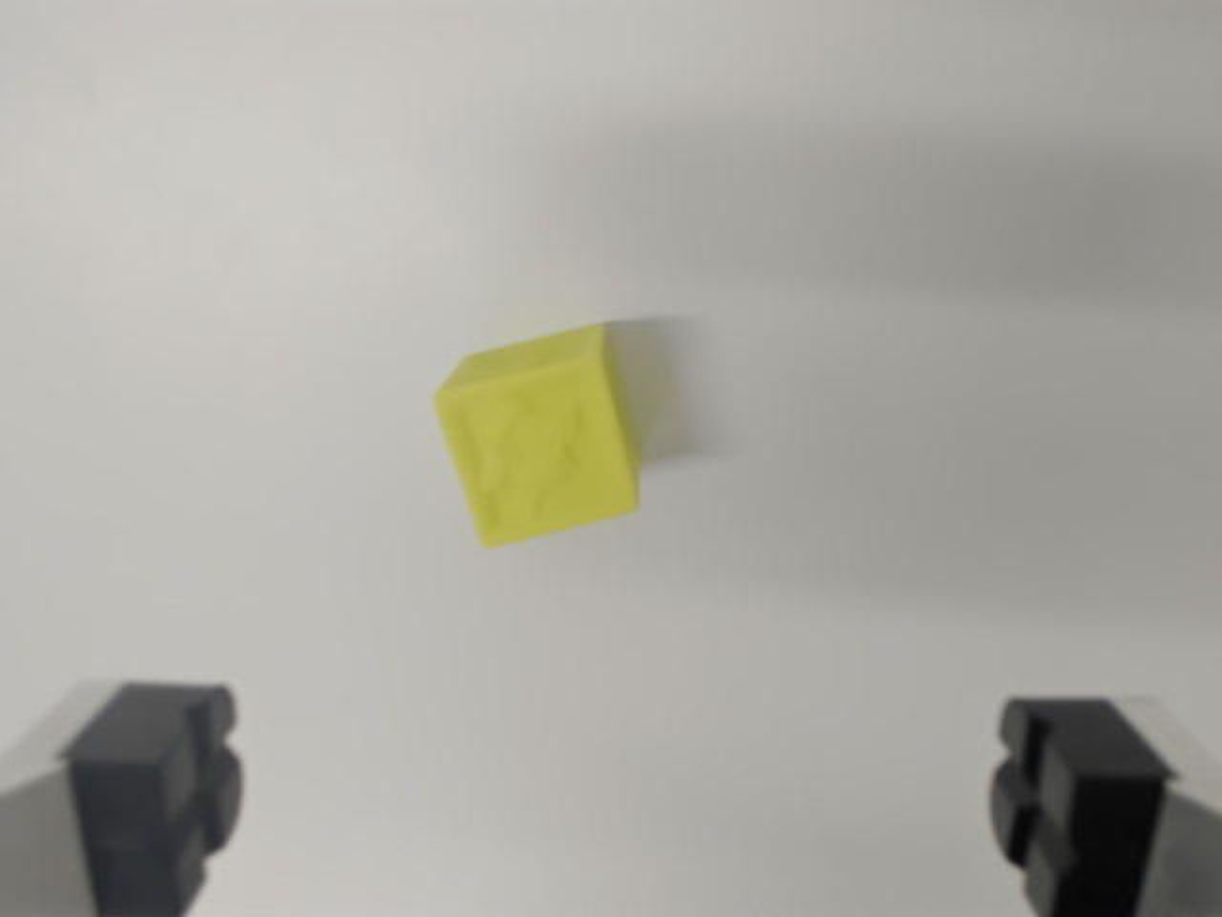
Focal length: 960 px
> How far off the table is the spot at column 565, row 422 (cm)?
5.6 cm
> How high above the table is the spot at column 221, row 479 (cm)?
0.0 cm
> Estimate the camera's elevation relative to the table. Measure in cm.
34.6 cm
